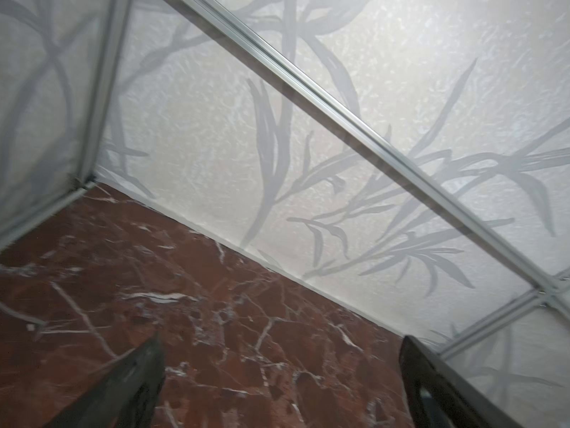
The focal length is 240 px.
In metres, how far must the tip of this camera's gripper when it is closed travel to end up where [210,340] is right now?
0.378

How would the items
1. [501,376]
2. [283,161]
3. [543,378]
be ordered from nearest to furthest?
[283,161] < [543,378] < [501,376]

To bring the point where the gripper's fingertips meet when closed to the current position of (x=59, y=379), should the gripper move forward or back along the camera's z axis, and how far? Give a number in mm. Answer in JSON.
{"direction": "forward", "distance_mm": 184}

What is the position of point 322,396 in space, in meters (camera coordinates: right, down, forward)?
(0.072, 0.329, 0.468)

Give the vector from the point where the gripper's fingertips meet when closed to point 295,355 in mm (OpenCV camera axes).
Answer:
(24, 222, 402)

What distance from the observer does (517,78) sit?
0.465 meters

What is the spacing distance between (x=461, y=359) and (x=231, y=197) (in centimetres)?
92.1

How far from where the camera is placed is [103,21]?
1.268 feet

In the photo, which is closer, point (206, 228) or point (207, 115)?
point (207, 115)

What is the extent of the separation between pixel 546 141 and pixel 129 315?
86.7 centimetres

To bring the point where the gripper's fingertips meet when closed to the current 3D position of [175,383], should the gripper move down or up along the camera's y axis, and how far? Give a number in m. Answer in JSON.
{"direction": "down", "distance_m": 0.178}

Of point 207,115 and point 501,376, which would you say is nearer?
point 207,115

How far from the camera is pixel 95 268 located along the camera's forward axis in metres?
0.386

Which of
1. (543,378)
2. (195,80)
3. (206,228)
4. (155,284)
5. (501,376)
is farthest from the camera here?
(501,376)

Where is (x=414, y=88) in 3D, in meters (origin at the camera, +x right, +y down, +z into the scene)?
(0.252, -0.229, 0.472)

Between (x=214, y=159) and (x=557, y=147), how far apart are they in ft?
2.466

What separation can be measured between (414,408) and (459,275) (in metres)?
0.794

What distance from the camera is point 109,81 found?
0.440 meters

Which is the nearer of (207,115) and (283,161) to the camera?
(207,115)

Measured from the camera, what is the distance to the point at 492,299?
0.768 m

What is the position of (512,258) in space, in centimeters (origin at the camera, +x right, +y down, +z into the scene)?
(59.5, 10.9, 63.8)

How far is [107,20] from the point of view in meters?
0.386

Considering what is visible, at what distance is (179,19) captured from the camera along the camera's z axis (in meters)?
0.410

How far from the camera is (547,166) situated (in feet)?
1.811

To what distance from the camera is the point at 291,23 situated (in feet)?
1.368

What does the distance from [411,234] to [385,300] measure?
0.779 ft

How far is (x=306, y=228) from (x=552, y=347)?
744mm
